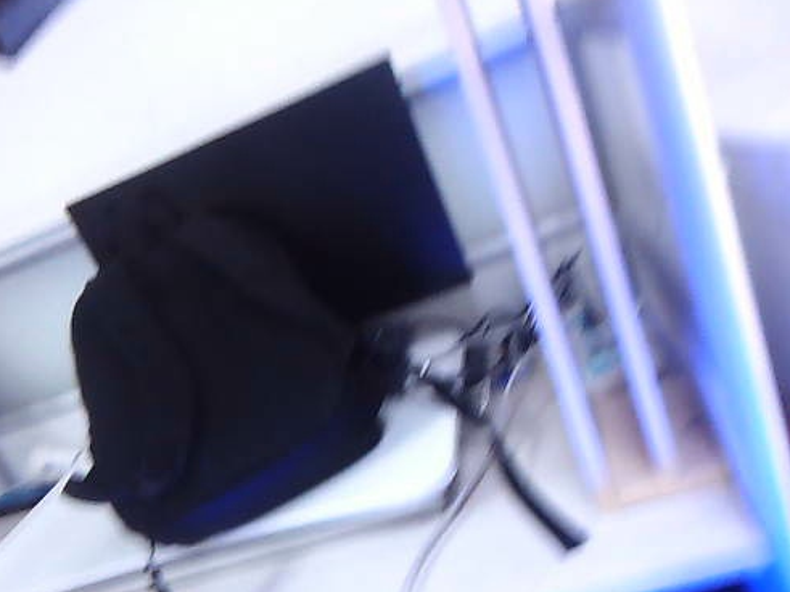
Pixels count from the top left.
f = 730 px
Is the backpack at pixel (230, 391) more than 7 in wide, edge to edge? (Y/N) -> Y
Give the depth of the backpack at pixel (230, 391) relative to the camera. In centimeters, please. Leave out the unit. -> 87.2
